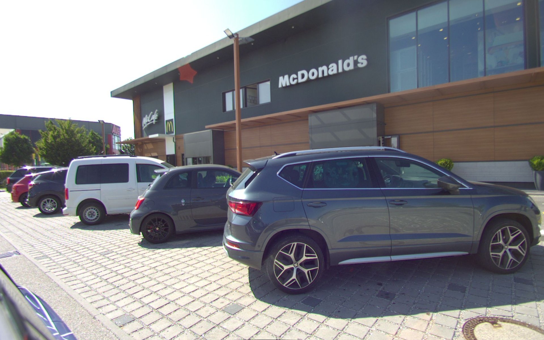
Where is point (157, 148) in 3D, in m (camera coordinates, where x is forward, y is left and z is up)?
(27.54, 10.79, 1.98)

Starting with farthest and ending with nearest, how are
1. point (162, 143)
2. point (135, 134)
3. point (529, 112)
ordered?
point (135, 134), point (162, 143), point (529, 112)

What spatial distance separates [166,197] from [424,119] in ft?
38.3

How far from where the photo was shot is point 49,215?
9.81 metres

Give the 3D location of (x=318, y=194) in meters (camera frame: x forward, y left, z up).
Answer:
(3.23, -0.57, -0.29)

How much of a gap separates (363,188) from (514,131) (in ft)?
36.7

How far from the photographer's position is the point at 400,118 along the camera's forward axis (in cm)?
1323

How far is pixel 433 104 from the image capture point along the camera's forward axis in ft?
40.4

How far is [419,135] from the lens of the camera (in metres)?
12.7

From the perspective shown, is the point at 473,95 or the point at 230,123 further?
the point at 230,123

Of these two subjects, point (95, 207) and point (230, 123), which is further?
point (230, 123)

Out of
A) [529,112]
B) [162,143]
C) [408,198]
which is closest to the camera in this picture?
[408,198]

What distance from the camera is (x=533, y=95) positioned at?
10.3 metres

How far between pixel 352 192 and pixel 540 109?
11.5 metres

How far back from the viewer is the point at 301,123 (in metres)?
16.7

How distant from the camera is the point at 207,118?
22.4 m

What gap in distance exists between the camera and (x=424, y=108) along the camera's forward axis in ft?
41.2

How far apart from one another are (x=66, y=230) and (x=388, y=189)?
305 inches

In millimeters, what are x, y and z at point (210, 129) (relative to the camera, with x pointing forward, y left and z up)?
(22096, 4446, 2969)

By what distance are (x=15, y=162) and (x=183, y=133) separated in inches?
1693

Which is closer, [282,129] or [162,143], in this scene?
[282,129]

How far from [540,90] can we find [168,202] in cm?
1306

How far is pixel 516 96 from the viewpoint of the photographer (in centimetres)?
1059
